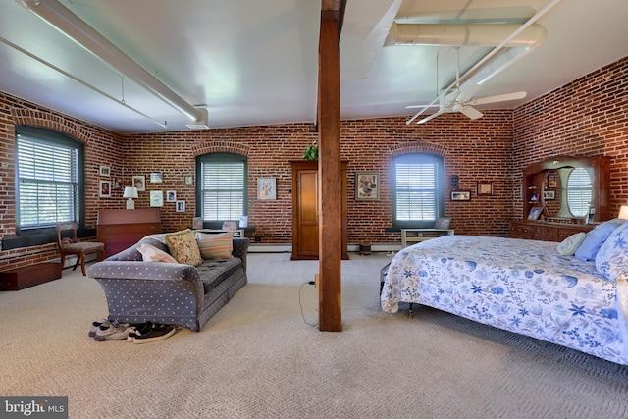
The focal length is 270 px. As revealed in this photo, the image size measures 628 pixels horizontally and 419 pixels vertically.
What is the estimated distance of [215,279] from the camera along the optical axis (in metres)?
2.87

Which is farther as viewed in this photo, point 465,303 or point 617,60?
point 617,60

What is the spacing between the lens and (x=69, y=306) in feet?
10.3

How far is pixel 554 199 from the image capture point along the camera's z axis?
4.93m

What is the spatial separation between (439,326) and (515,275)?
0.85 meters

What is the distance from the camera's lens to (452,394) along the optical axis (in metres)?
1.68

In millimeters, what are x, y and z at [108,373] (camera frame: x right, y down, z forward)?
(-1449, 1155, 1907)

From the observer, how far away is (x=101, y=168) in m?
5.75

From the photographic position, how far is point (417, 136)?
6.17 m

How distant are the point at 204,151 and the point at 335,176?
4.87 meters

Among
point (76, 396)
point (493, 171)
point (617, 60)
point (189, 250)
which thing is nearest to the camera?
point (76, 396)

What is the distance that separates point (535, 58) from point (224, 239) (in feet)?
16.5

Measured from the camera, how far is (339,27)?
112 inches

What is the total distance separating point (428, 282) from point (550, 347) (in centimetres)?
102

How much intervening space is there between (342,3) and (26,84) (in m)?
4.52

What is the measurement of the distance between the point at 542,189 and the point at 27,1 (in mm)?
7286

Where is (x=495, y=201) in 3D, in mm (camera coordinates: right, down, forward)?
(4116, -178, 6152)

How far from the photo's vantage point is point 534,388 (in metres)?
1.75

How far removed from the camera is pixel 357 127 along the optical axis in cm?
625

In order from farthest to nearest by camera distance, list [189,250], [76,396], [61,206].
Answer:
[61,206], [189,250], [76,396]

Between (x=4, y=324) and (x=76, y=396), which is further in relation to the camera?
(x=4, y=324)

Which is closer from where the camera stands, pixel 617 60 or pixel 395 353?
pixel 395 353

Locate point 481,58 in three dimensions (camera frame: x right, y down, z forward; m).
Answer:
(2.33, -2.11, 3.77)
